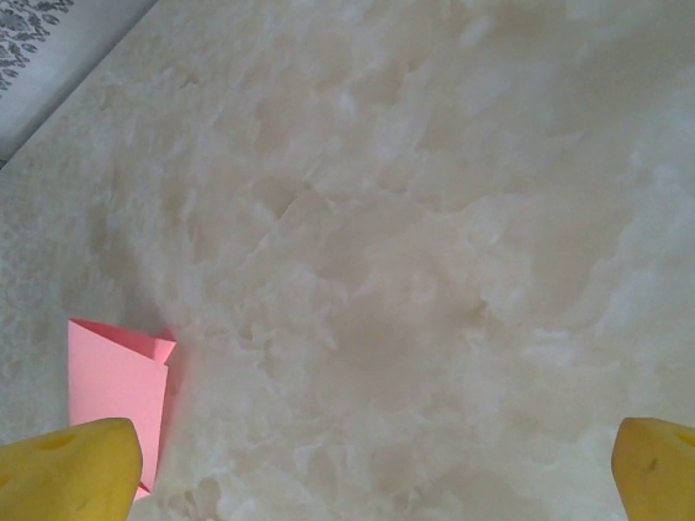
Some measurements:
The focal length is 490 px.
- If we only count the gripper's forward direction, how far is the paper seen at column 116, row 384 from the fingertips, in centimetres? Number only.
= 21.3
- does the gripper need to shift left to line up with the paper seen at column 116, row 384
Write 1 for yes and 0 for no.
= 1
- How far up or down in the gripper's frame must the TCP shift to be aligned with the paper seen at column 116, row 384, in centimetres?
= down: 16.6
